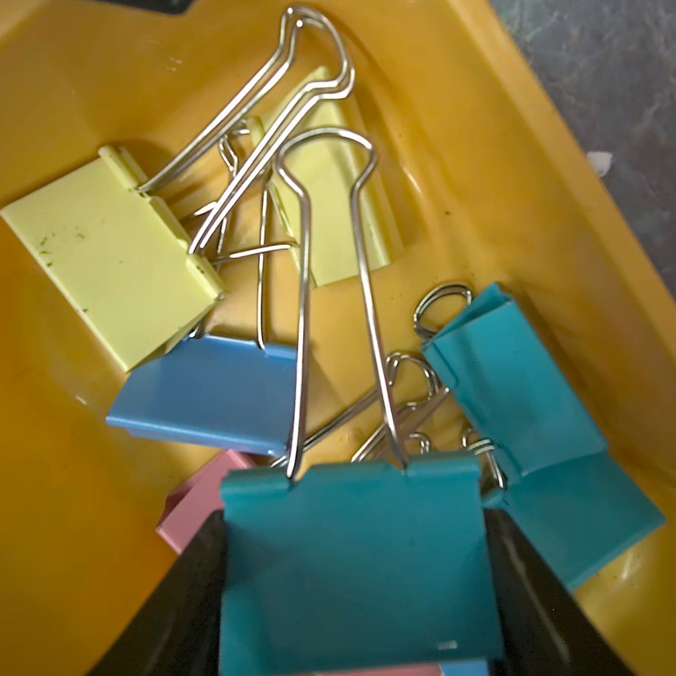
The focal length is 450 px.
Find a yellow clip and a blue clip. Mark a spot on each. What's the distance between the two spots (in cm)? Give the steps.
Yellow clip: at (105, 237), depth ≈ 12.8 cm
Blue clip: at (490, 356), depth ≈ 13.4 cm
Offset across the image ≈ 11.7 cm
Depth offset = 13.4 − 12.8 = 0.6 cm
Total distance = √(offset across the image² + depth offset²) = √(11.7² + 0.6²) = 11.7 cm
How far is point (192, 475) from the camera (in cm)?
15.5
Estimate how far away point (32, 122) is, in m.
0.103
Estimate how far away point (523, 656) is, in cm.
7.6
